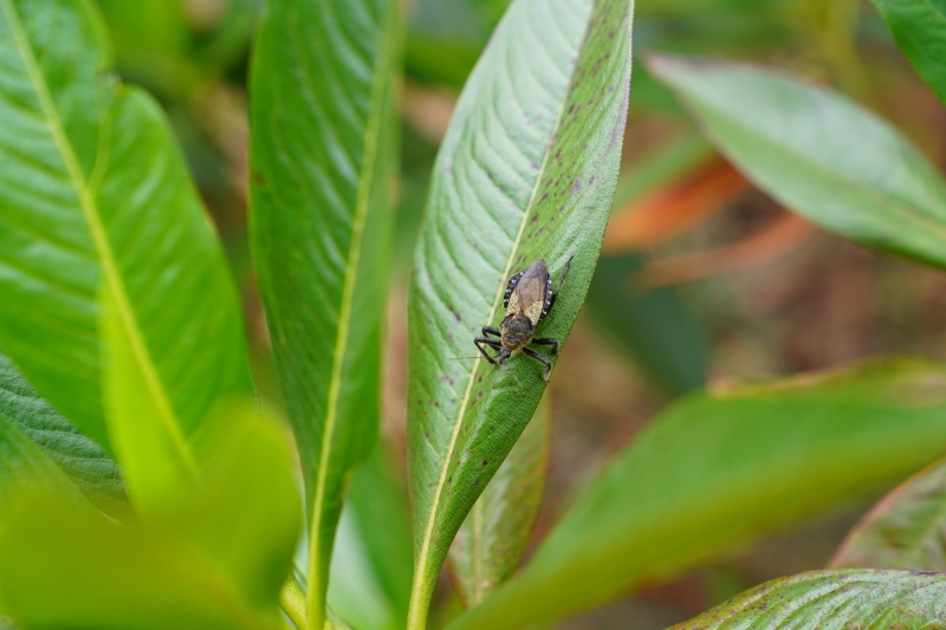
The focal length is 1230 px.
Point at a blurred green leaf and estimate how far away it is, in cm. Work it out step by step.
Position in the image: (501, 517)
Opposite edges: (466, 606), (546, 403)
Size in pixels = √((546 - 466)² + (606 - 403)²) = 218 px
Actual size ≈ 3.1 cm
Distance from the camera = focal length × actual size / size in pixels = 1230 × 3.1 / 218 = 17.5 cm
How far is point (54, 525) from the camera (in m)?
0.116
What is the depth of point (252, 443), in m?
0.116
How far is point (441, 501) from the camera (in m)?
0.151
